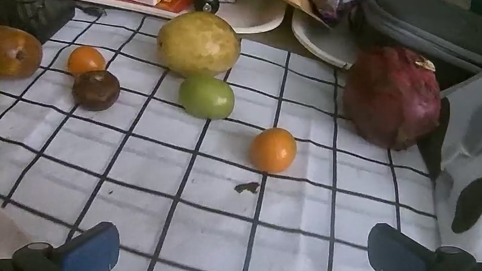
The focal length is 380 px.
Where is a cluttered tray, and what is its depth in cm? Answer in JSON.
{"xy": [256, 10], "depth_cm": 38.3}
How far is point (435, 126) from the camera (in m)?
0.256
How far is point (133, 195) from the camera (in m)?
0.210
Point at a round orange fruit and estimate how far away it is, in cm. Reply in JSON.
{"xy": [273, 150], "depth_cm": 23.3}
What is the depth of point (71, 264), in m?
0.092
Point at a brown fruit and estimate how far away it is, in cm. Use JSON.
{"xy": [8, 52], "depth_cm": 22.7}
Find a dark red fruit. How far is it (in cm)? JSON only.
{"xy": [391, 98], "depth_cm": 24.5}
